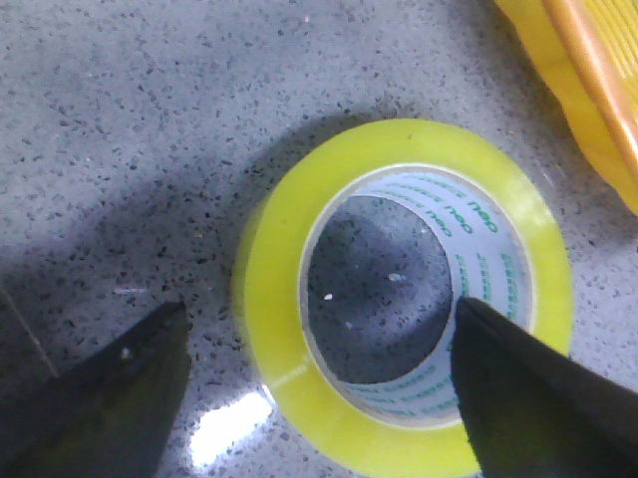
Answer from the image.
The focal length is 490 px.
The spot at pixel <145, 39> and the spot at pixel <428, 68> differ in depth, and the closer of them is the spot at pixel <145, 39>.
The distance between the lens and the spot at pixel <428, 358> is twenty centimetres.
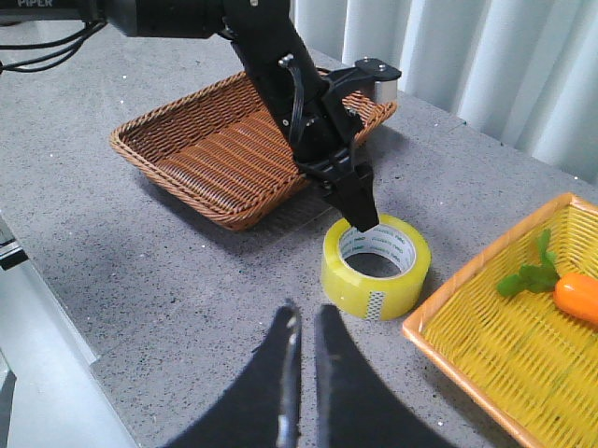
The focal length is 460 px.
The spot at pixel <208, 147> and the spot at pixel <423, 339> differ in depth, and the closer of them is the spot at pixel <423, 339>.
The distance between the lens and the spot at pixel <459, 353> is forty-two centimetres.
